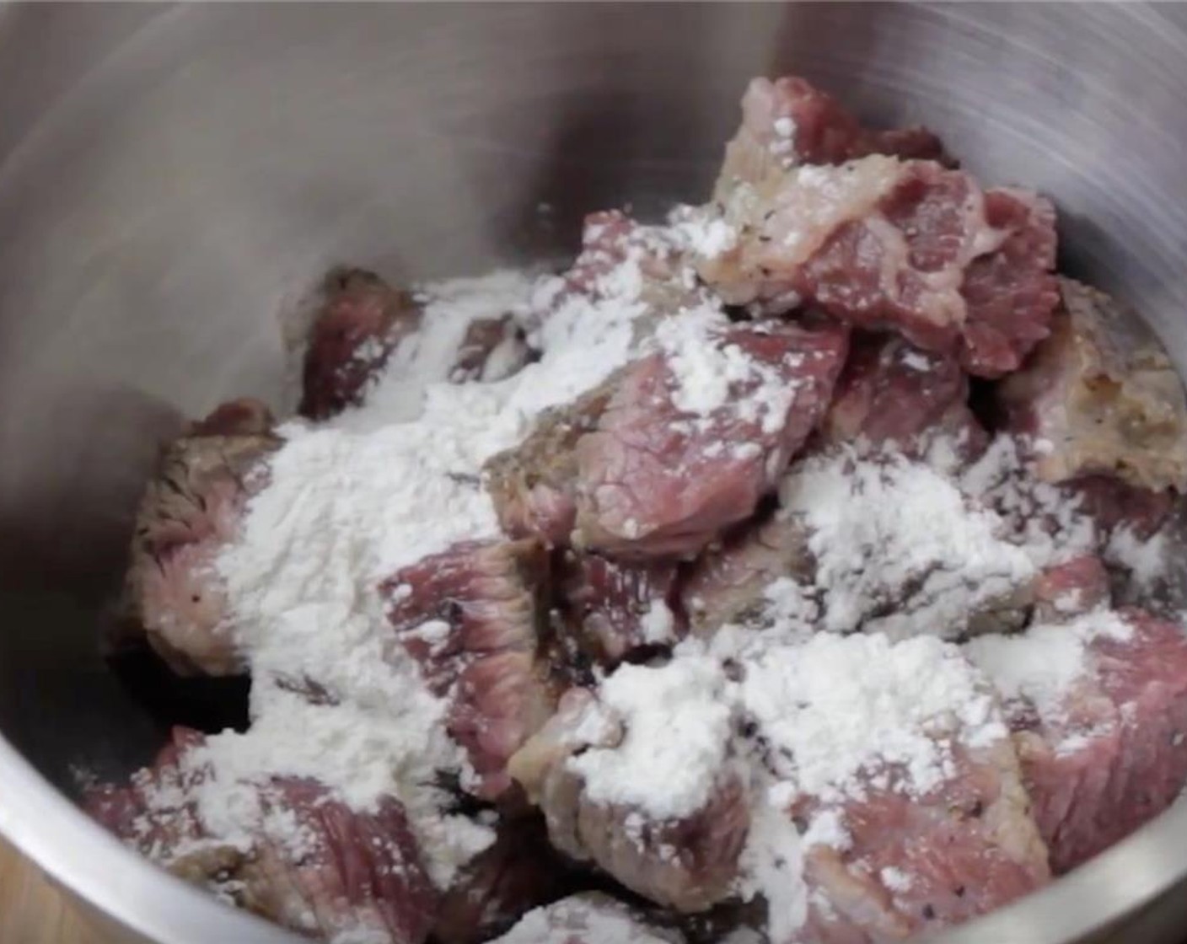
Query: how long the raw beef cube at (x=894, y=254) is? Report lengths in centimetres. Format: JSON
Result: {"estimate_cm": 5.0}
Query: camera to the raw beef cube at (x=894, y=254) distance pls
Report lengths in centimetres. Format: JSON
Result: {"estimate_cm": 33.2}
